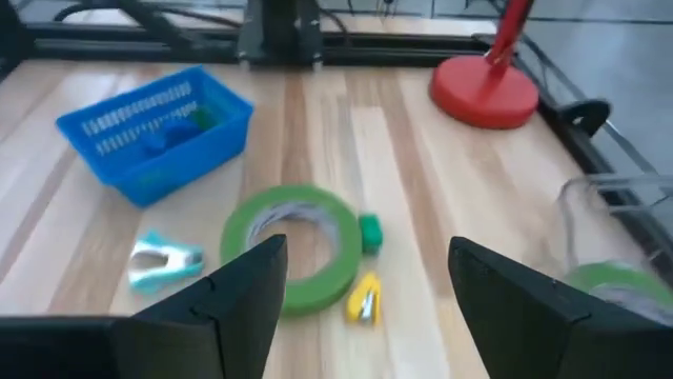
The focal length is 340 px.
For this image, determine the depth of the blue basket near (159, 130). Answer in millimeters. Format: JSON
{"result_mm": 391}
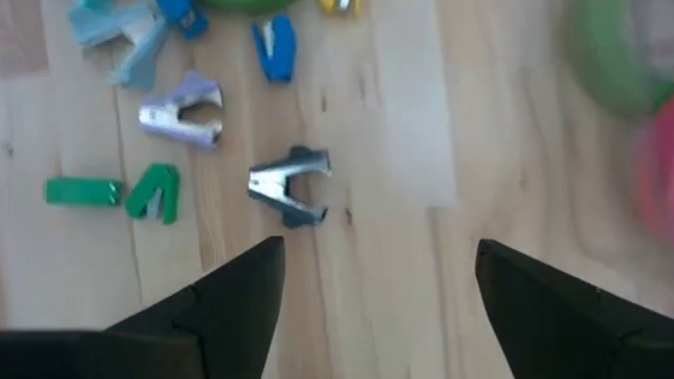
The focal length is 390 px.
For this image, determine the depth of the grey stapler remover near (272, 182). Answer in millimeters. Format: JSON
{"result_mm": 246}
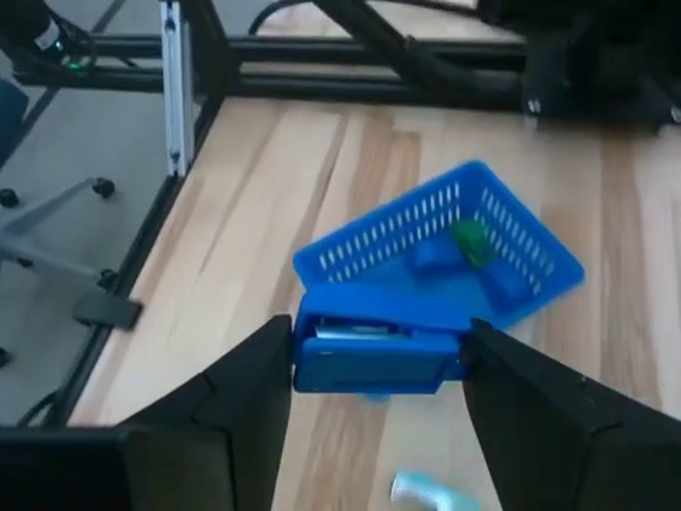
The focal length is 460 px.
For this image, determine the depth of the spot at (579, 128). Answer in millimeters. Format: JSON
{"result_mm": 397}
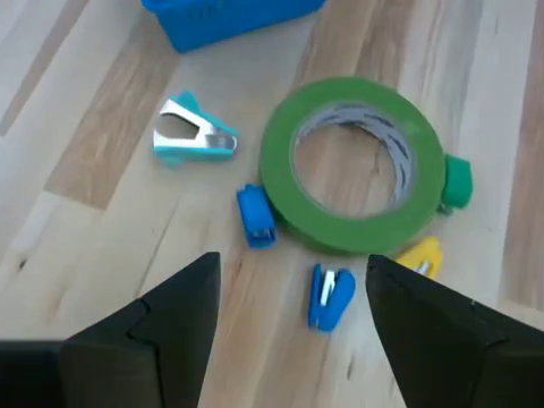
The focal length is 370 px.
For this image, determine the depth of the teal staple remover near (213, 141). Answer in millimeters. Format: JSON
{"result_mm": 247}
